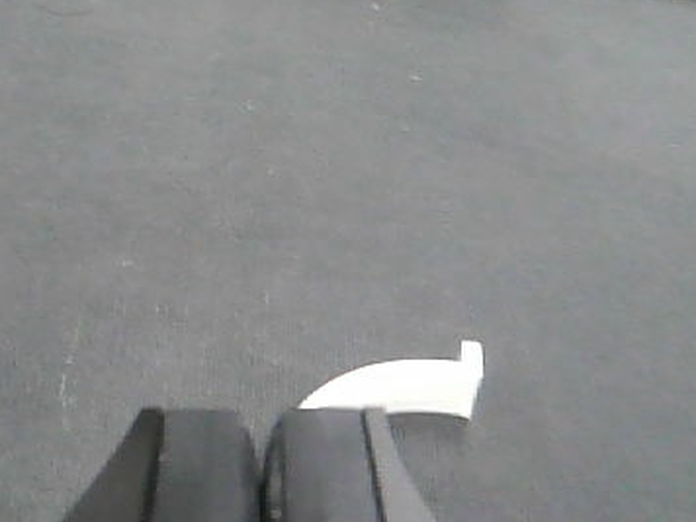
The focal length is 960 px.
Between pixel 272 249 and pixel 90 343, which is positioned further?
pixel 272 249

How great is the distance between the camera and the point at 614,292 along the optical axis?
556 millimetres

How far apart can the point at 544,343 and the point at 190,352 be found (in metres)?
0.181

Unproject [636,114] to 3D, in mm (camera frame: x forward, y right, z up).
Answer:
(737, 210, 109)

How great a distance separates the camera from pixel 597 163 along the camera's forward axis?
66.7 centimetres

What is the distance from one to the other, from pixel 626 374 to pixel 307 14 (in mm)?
396

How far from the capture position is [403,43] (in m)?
0.753

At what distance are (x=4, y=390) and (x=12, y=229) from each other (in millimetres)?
110

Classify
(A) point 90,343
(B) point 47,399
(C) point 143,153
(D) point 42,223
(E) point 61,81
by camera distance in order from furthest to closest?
(E) point 61,81
(C) point 143,153
(D) point 42,223
(A) point 90,343
(B) point 47,399

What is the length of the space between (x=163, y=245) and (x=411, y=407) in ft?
0.508

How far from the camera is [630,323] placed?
53.7 centimetres

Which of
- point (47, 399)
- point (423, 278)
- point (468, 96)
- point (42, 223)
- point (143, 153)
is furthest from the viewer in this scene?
point (468, 96)

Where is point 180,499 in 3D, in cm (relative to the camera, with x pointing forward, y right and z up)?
(9.2, -1.6, -2.2)

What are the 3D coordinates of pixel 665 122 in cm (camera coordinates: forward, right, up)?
(73.8, 23.0, 10.3)

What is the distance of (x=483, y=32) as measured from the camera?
0.801m

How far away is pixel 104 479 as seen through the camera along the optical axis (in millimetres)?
96

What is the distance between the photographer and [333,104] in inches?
25.86

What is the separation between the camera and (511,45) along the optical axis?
2.592ft

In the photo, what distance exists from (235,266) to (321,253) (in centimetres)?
5.1

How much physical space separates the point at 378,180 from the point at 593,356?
0.165m

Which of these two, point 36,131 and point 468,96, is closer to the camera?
point 36,131

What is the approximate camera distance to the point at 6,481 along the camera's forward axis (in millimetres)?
371

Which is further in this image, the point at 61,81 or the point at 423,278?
the point at 61,81
